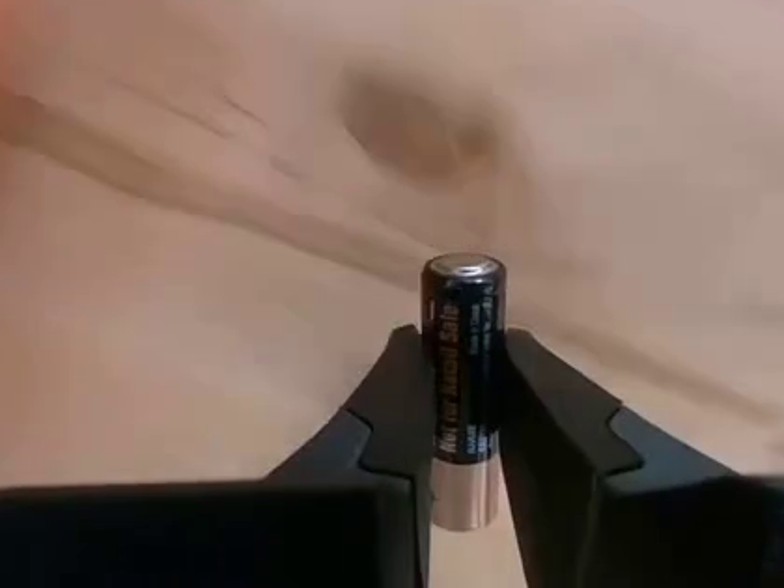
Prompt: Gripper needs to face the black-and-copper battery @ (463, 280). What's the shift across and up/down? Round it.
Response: 0.00 m to the left; 0.02 m up

